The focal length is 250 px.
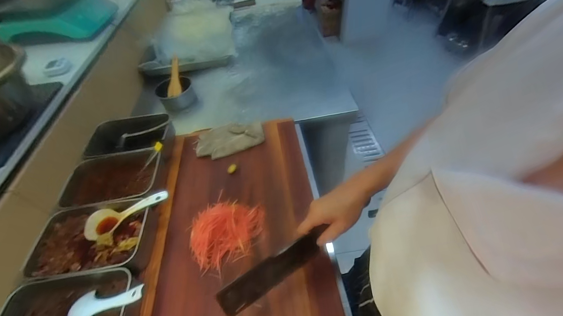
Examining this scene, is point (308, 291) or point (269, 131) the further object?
point (269, 131)

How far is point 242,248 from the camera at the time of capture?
0.518 meters

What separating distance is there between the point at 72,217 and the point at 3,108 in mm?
250

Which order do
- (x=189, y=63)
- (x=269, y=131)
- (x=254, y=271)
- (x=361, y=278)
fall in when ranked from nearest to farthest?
(x=254, y=271), (x=361, y=278), (x=269, y=131), (x=189, y=63)

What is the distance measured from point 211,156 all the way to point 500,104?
1.959 ft

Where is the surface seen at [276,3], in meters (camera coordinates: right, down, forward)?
(-0.018, -0.527, 0.860)

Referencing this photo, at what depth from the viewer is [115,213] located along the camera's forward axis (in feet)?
1.788

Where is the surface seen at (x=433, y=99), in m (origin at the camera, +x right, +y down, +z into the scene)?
(0.665, -0.256, 1.106)

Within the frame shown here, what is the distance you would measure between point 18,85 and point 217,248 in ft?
1.672

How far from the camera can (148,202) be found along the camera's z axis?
0.530 m

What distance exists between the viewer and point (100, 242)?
507 mm

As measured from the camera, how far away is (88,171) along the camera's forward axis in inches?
24.81

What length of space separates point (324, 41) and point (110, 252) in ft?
3.225

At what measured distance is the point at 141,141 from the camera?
2.267 ft

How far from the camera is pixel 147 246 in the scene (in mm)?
531

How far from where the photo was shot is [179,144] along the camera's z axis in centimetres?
68.9

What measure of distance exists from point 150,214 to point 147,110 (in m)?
0.406

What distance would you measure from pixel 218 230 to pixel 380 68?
3.553ft

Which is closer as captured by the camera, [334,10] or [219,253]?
[219,253]

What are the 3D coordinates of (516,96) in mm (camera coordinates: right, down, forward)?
(186, -48, 200)

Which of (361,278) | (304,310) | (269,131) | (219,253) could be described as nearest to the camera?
(304,310)

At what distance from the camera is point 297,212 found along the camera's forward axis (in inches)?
23.49

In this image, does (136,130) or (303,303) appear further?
(136,130)
